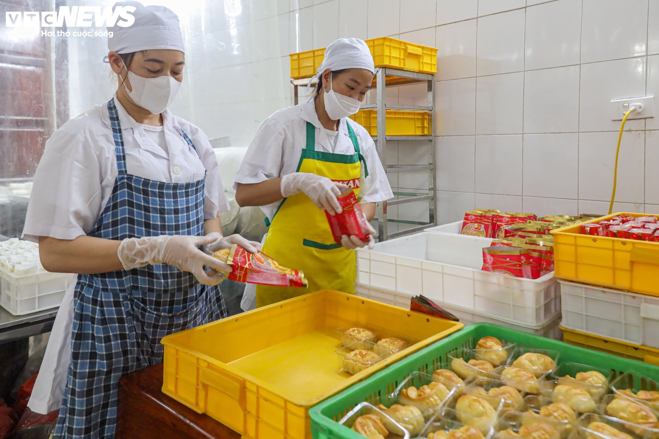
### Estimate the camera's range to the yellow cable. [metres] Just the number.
2.3

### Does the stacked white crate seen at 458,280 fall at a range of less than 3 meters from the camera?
yes

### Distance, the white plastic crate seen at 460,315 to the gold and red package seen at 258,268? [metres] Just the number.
0.5

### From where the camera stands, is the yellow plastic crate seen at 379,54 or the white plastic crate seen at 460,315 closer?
white plastic crate

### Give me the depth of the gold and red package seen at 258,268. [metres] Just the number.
1.3

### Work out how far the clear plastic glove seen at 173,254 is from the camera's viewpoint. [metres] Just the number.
1.3

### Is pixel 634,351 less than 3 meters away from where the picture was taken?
yes

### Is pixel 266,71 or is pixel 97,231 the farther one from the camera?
pixel 266,71

